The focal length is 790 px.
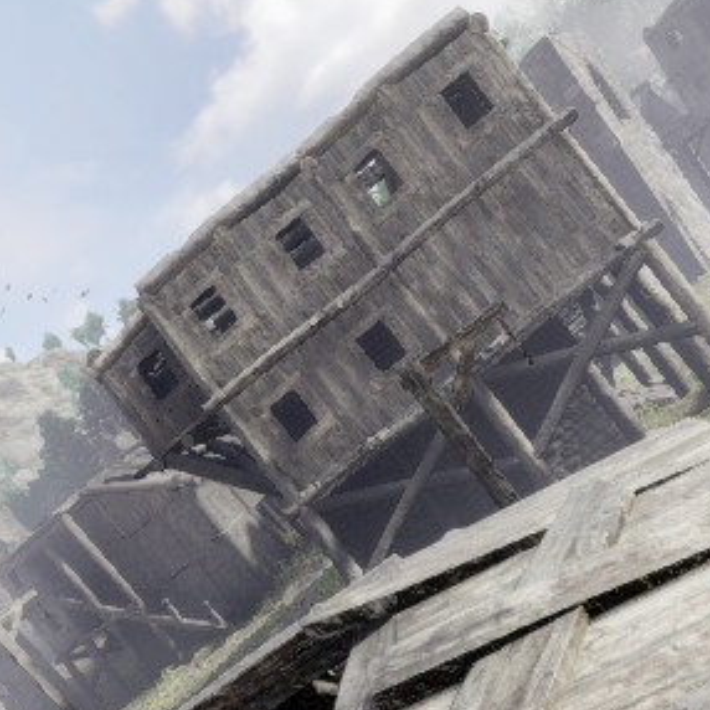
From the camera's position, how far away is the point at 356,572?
1703 cm

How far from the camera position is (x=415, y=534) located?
63.1 feet

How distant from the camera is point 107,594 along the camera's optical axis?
1540 inches

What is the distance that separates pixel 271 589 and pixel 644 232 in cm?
2533

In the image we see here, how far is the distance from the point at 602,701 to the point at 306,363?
1521 cm

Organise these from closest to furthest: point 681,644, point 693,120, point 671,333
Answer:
1. point 681,644
2. point 671,333
3. point 693,120

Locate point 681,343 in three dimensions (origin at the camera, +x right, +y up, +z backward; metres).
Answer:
(7.85, 0.16, -19.24)

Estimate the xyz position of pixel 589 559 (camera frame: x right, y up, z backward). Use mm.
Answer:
(1110, -971, -3596)

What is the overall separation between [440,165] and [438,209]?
89cm

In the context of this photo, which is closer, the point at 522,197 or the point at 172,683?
the point at 522,197

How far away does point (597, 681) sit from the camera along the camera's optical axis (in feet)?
8.46

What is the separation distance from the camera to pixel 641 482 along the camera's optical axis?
4.78m

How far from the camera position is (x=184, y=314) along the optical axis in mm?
17716

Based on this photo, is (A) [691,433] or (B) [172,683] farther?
(B) [172,683]

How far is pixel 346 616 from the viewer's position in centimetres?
476

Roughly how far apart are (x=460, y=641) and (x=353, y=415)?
1402 centimetres

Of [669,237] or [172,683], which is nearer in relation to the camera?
[172,683]

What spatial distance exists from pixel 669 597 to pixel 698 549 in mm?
288

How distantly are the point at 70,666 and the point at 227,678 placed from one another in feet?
126

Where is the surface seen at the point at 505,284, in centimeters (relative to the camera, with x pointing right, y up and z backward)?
(320, 135, -1739)

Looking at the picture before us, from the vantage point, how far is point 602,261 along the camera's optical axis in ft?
56.9

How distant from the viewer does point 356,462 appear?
677 inches

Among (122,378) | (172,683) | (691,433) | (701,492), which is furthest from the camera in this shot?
(172,683)
